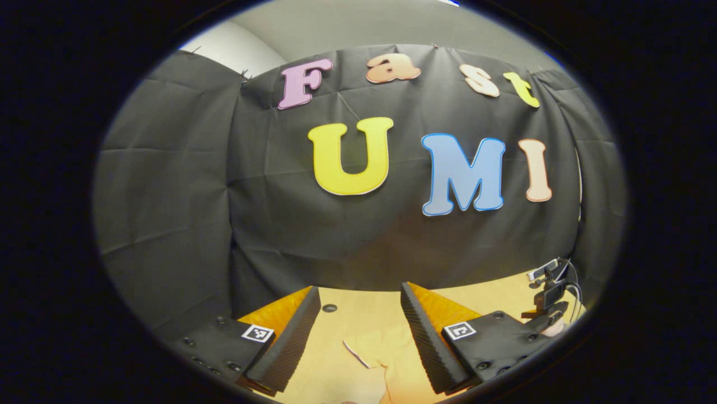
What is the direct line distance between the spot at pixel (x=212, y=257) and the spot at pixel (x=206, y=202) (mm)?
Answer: around 309 mm
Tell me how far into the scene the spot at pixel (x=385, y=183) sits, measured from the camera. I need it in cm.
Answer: around 65.9 cm
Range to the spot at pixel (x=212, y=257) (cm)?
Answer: around 63.7 cm
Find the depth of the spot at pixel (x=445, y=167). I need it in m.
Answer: around 0.608 m
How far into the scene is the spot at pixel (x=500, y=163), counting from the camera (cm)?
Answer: around 57.4 cm
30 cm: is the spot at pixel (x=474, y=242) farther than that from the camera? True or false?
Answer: true
